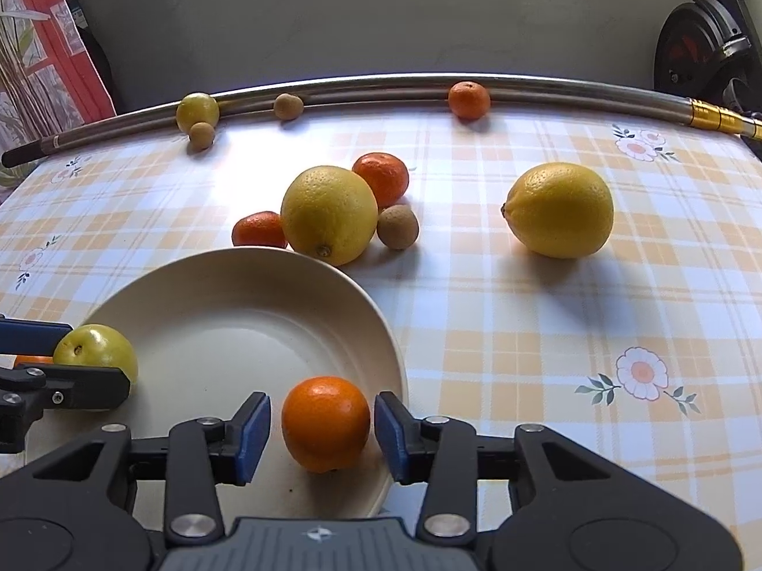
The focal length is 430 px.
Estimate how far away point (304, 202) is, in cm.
22.5
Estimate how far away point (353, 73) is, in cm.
130.5
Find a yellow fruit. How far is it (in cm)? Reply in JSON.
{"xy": [198, 107], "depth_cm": 39.9}
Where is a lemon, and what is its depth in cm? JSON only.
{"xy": [558, 206], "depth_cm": 19.1}
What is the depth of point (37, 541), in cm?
4.5
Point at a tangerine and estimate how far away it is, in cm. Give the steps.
Location: (327, 413)
Edges: (317, 377), (335, 469)
Span in the image = sqrt((335 - 317)^2 + (469 - 377)^2) = 94 px
Actual span ≈ 3.1 cm
Depth = focal length * actual span / span in the image = 430 * 3.1 / 94 = 14.2 cm
